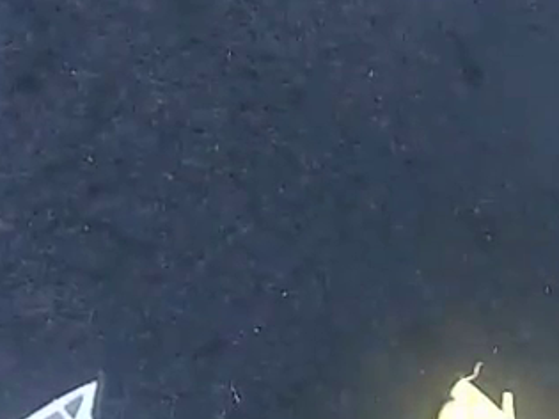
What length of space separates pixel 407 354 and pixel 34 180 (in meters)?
0.116

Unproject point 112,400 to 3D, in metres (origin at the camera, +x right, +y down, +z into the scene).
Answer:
(-0.040, 0.045, 0.187)

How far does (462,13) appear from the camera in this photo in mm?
312

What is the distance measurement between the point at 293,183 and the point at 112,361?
80mm

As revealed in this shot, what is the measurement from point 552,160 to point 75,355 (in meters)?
0.192

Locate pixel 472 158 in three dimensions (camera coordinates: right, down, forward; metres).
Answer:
(0.064, -0.016, 0.283)

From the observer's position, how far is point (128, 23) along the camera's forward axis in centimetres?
23.7

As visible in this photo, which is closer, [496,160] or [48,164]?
[48,164]

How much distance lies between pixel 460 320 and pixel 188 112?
0.103m

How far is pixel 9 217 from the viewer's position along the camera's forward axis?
0.194 m

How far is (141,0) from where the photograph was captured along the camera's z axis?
243 millimetres

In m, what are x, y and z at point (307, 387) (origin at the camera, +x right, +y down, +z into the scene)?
(0.008, 0.048, 0.214)

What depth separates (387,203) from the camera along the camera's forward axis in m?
0.256

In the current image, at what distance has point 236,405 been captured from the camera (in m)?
0.202

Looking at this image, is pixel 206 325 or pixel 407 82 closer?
pixel 206 325

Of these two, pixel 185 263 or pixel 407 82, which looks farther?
pixel 407 82

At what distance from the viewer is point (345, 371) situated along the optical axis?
22.2cm

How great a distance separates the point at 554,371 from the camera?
26.0cm

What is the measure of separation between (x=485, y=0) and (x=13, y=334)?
224 millimetres

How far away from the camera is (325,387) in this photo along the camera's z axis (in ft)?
0.712
